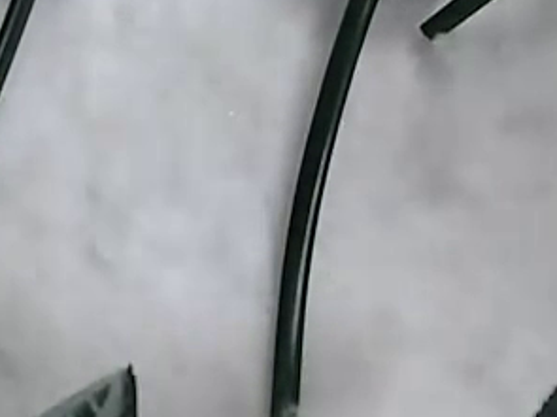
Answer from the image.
Estimate the distance from the camera to pixel (51, 61). Give it in centimeters. Round it. Say it as you would aloud. sixteen centimetres
Estimate the distance from the camera to pixel (357, 144). Give it in centimeters. Round it. Say it as you would aloud. sixteen centimetres
Estimate the distance from the camera to pixel (278, 89). Give it in centimeters. Round it. Say it as you would aloud. sixteen centimetres
Estimate the distance from the camera to pixel (461, 2). Give it in centimeters. Round it. Say it as you would aloud. fifteen centimetres
